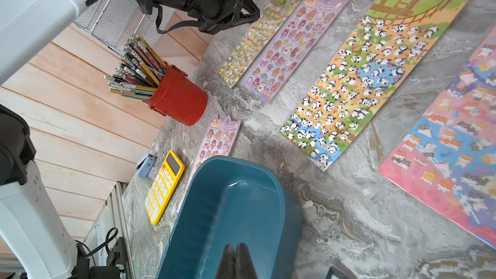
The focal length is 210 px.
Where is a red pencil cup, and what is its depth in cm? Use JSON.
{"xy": [179, 100], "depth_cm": 45.8}
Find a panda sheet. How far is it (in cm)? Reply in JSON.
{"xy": [403, 25], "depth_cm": 25.6}
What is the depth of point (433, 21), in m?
0.232
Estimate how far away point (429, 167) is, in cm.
19.1
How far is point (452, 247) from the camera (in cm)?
16.6
